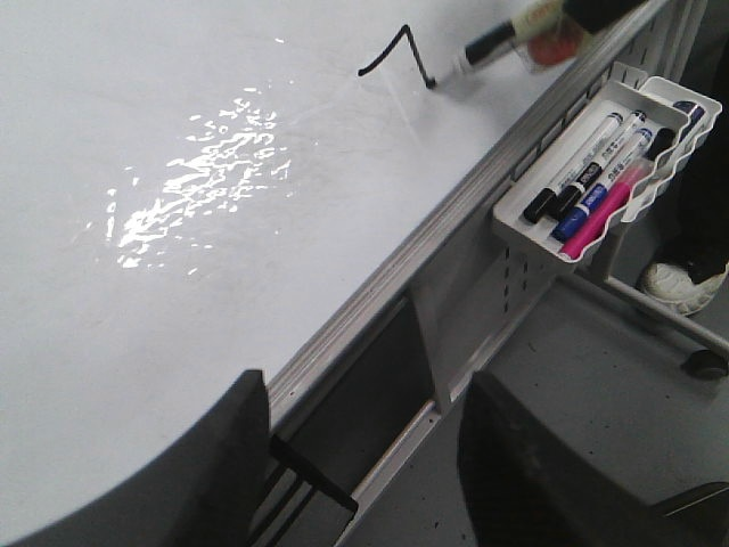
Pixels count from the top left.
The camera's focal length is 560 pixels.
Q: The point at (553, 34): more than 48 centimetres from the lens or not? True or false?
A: false
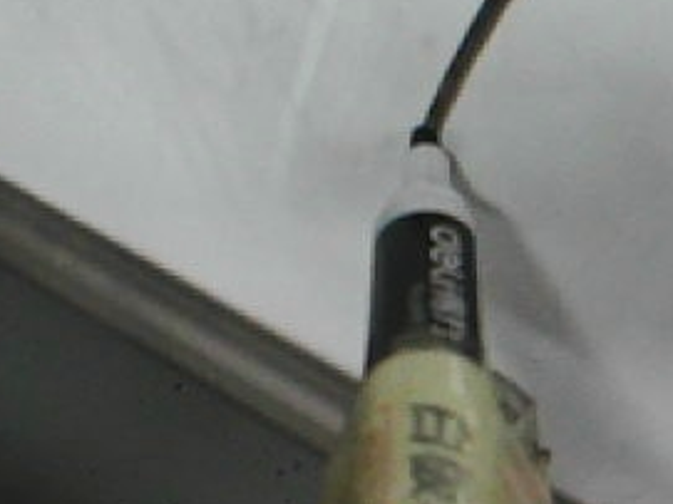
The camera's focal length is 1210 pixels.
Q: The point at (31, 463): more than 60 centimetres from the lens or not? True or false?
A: true
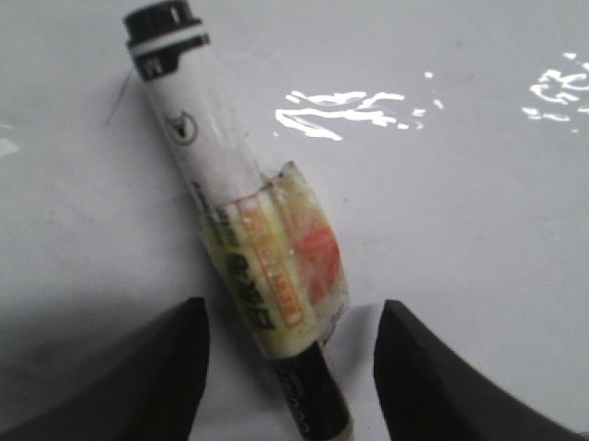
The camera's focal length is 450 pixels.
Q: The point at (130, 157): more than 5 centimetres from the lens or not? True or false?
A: true
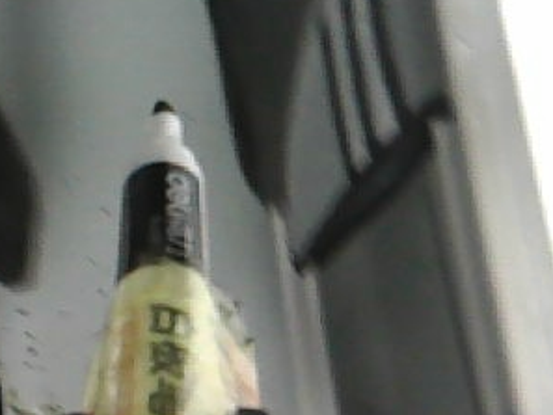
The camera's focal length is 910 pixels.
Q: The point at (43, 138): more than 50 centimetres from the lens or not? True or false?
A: true
